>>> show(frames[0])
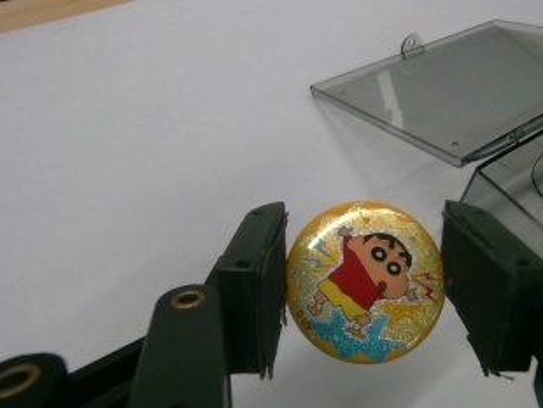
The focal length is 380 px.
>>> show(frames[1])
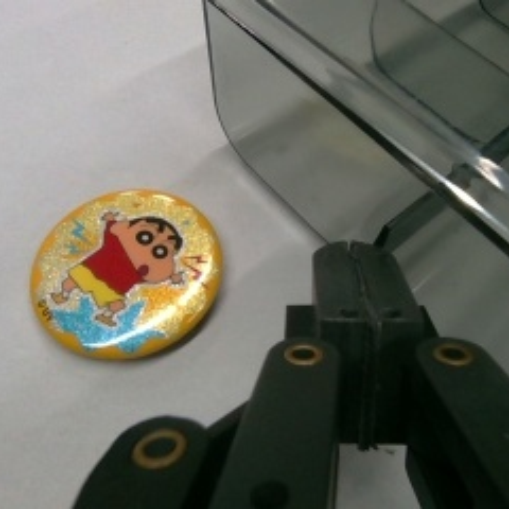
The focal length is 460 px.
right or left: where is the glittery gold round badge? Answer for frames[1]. left
